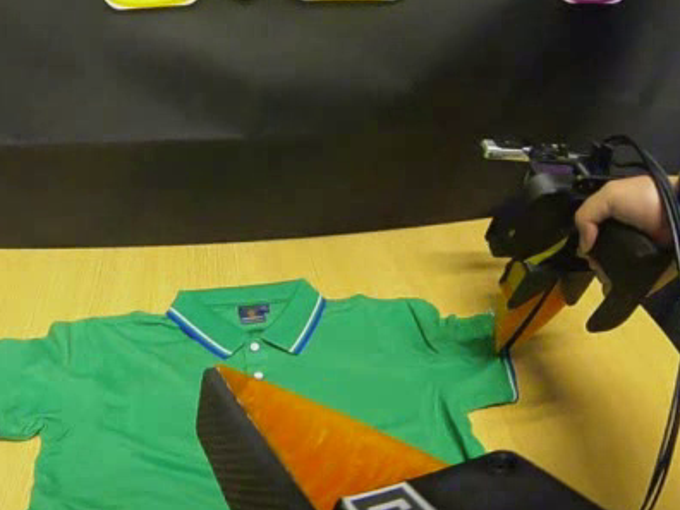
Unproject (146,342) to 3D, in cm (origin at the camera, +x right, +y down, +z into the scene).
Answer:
(-18.8, 10.4, 52.7)

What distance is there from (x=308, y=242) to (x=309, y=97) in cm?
21.6

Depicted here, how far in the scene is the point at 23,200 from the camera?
58.4 cm

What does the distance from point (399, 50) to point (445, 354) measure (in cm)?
36.9

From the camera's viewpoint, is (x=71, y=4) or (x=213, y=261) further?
(x=213, y=261)

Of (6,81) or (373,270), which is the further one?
(373,270)

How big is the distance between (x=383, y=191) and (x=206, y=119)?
254 mm

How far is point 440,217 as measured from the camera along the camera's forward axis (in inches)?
29.83

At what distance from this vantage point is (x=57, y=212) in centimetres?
60.7

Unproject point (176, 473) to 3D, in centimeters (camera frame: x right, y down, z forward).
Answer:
(-11.0, 20.3, 40.3)

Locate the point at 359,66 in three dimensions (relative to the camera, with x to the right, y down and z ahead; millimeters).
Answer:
(35, -235, 602)

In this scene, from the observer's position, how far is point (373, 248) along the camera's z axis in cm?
72.2

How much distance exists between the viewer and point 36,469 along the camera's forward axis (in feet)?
1.220

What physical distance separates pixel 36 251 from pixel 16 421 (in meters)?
0.312

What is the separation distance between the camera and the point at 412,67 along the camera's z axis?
24.03 inches

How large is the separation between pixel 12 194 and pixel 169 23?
311 millimetres

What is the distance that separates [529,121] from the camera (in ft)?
2.272

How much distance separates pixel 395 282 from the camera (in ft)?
2.178

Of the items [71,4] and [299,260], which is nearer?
[71,4]

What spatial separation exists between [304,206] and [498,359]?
32.5 centimetres

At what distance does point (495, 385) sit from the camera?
521mm
